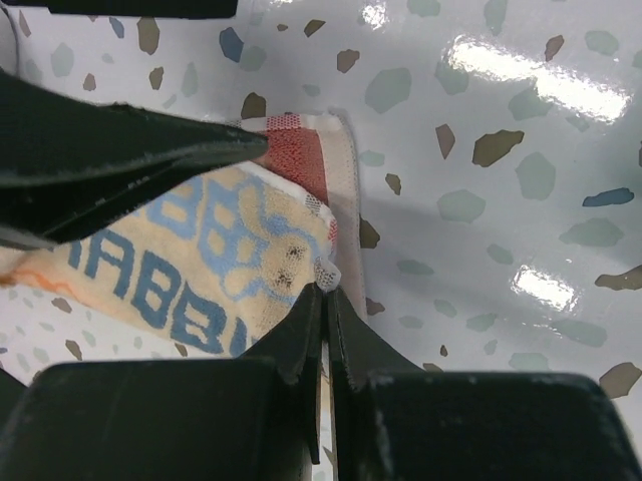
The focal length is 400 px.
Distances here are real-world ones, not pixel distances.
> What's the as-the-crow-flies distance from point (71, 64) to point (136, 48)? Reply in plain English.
I get 5.0 centimeters.
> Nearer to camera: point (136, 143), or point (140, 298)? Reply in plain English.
Point (136, 143) is closest.
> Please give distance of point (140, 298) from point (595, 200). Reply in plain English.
That's roughly 25.3 centimeters.
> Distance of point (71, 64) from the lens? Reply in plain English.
It's 22.2 centimeters away.
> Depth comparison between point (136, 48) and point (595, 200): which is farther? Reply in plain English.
My answer is point (136, 48).
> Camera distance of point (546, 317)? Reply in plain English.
About 17.0 centimeters.
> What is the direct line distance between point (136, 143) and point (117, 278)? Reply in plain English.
About 19.0 centimeters.
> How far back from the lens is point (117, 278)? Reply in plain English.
It's 25.6 centimeters away.
